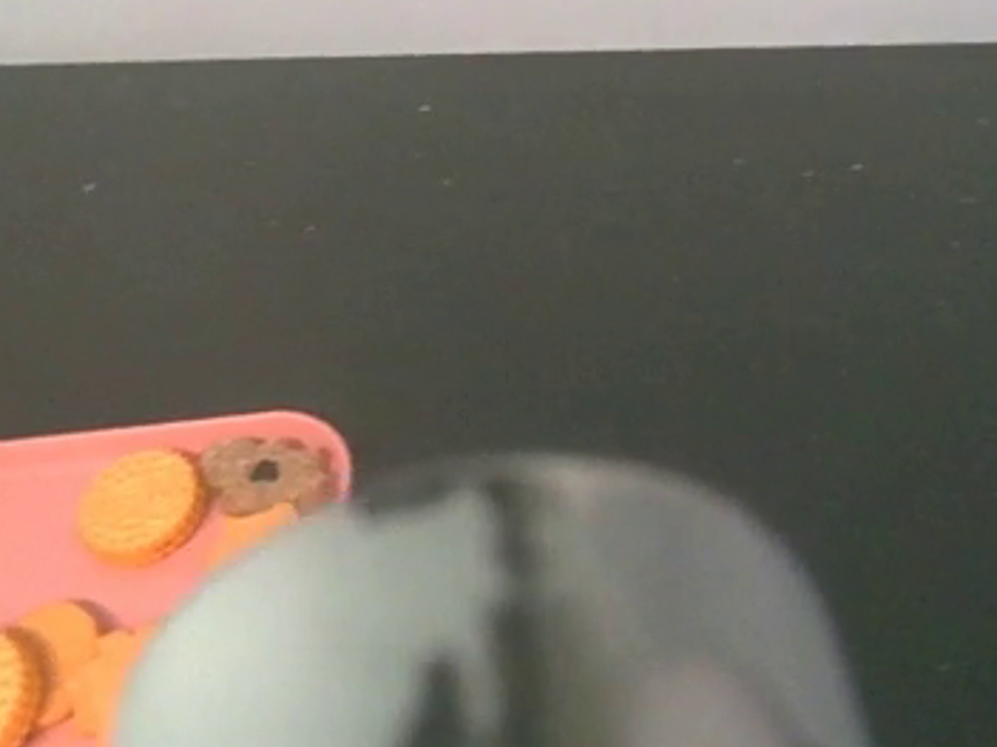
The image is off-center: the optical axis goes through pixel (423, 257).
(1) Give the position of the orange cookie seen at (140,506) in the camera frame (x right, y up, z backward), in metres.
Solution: (-0.100, -0.089, -0.436)
